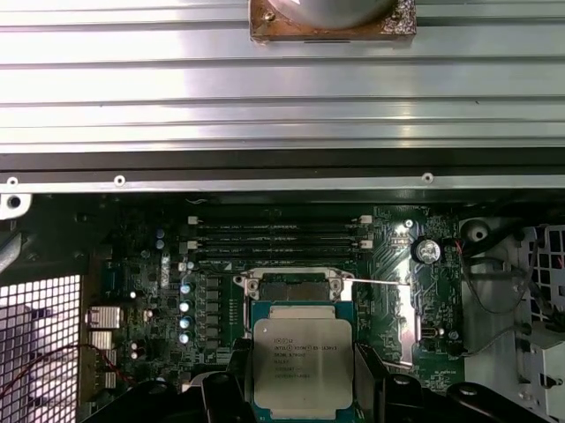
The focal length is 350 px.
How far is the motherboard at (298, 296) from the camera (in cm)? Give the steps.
Physical size ≈ 30.5 cm
Edges: (100, 295), (460, 297)
Size in the image = √((460 - 100)² + (297 - 295)²) = 360 px
Distance = focal length · physical size / size in the image = 350 · 30.5 / 360 = 29.7 cm
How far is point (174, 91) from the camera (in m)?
0.334
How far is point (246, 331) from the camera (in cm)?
29.3
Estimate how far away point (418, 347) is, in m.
0.293
